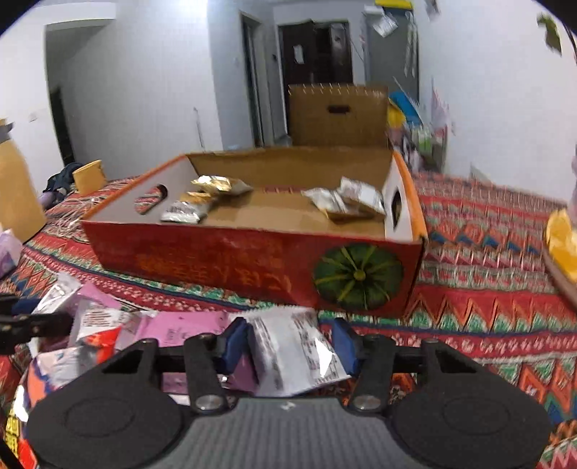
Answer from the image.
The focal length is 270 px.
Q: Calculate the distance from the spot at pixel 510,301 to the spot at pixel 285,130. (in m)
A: About 4.752m
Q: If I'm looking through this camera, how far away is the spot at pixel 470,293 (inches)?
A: About 7.7in
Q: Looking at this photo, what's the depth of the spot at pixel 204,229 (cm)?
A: About 17.7cm
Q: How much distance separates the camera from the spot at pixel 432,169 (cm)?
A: About 166.0cm
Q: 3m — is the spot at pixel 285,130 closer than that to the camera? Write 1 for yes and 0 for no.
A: 0
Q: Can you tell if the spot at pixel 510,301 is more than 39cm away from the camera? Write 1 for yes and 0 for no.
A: 0
